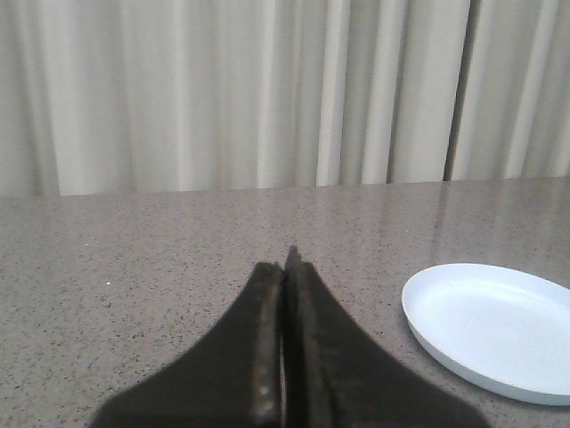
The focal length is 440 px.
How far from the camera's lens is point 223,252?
0.529 metres

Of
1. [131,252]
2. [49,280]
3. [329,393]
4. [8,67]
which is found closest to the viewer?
[329,393]

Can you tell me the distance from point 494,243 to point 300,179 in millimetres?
340

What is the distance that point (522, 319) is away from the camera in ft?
1.365

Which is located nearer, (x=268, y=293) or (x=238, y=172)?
(x=268, y=293)

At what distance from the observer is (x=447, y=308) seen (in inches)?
16.78

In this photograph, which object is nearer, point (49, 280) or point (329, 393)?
point (329, 393)

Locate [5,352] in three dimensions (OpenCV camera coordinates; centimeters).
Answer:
(-22.7, 12.8, 35.6)

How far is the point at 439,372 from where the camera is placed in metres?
0.348

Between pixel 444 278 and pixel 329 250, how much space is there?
0.139 m

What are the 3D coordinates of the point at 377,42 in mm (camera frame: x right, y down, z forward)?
(151, -251, 726)

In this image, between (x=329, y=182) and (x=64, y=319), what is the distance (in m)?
0.492

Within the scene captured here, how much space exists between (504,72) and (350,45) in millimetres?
299

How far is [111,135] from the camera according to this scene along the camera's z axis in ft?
2.284

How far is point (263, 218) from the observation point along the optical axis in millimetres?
630

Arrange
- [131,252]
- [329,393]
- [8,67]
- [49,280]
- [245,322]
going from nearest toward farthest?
[329,393] < [245,322] < [49,280] < [131,252] < [8,67]

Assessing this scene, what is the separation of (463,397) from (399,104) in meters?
0.559

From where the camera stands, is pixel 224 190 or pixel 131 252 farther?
pixel 224 190

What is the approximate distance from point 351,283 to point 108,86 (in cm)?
47.5

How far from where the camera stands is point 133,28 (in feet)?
2.162

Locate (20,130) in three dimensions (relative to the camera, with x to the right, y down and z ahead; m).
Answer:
(-0.406, -0.097, 0.673)

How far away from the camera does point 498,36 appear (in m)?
0.764

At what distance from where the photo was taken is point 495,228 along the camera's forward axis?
621mm
